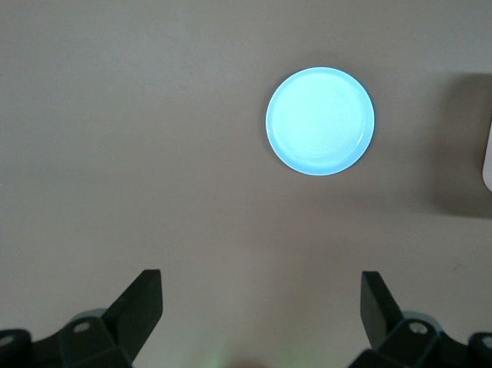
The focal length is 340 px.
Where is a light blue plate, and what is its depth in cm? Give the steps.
Location: (321, 112)
Edge pixels: (266, 121), (374, 121)
Size in the image = 374 − 266 = 108 px
Real size ≈ 18.6 cm
Depth = focal length × real size ÷ size in the image = 340 × 18.6 ÷ 108 = 58.6 cm
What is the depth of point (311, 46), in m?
0.58
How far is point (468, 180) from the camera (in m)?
0.61
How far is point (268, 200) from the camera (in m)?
0.63
